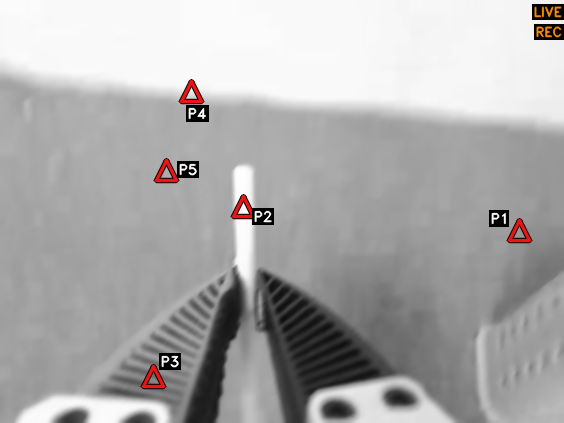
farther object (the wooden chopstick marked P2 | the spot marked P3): wooden chopstick marked P2
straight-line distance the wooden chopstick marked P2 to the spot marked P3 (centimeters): 6.3
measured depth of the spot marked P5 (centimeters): 31.8
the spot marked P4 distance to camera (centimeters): 35.4
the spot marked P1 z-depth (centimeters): 32.4
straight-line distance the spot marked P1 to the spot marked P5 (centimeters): 28.6
